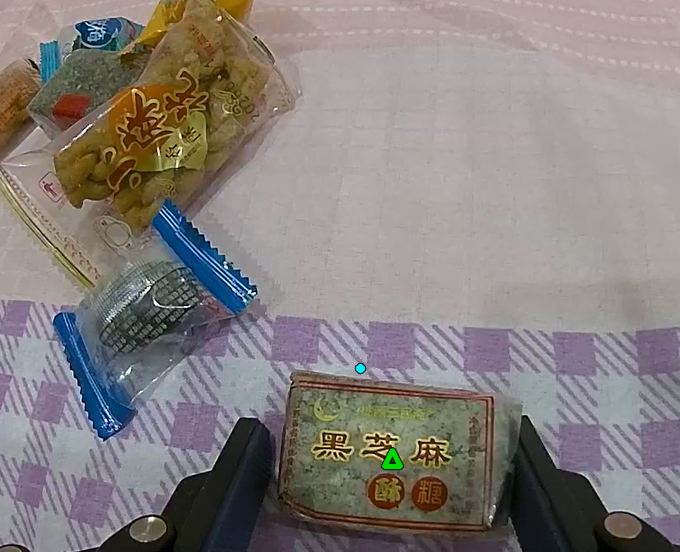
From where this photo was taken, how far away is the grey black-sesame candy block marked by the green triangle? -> Roughly 9.8 cm from the viewpoint.
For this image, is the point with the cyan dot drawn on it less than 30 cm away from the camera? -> yep
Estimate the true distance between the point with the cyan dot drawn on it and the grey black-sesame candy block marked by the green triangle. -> Just about 3.4 cm.
